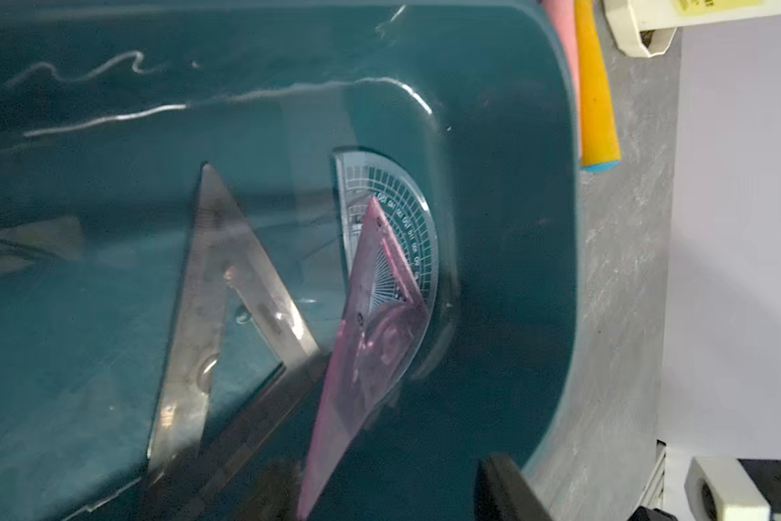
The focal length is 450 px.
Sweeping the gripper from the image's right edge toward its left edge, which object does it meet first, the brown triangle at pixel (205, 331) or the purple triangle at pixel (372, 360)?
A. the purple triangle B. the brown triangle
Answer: A.
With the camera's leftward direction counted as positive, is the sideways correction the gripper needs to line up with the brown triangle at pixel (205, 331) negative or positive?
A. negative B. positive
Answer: B.
